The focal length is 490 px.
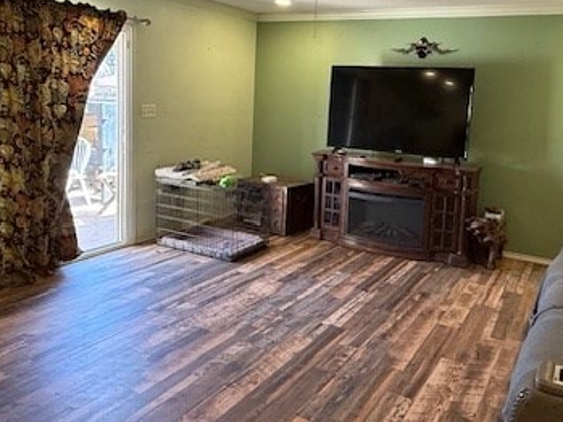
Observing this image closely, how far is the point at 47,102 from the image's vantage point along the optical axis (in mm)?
3760

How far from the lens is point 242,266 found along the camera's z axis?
4.29 meters

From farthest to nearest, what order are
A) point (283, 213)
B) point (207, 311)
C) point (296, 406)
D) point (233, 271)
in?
point (283, 213)
point (233, 271)
point (207, 311)
point (296, 406)

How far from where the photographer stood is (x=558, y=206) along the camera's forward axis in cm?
419

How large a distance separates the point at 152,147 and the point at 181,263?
117 centimetres

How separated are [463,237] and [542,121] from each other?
4.24ft

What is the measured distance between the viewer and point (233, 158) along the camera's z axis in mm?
5752

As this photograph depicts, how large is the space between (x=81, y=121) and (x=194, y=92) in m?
1.30

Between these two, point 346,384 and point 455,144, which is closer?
point 346,384

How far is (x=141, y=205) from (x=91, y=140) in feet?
2.41

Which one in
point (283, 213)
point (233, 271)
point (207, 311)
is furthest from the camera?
point (283, 213)

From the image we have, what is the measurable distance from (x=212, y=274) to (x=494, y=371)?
226cm

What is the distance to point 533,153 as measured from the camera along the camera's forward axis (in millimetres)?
4241

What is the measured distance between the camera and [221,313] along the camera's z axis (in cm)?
339

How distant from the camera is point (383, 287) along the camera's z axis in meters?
3.86

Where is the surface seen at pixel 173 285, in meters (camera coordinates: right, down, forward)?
(-0.78, 0.54, 3.86)

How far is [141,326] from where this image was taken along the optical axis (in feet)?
10.6

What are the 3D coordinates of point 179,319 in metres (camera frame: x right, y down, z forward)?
(-0.62, 0.67, 3.31)

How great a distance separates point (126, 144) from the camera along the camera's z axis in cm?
452

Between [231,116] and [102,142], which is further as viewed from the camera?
[231,116]

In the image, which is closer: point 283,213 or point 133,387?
point 133,387

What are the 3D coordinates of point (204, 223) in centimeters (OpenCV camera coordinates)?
(-76, 10, 520)

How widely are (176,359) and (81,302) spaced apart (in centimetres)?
109
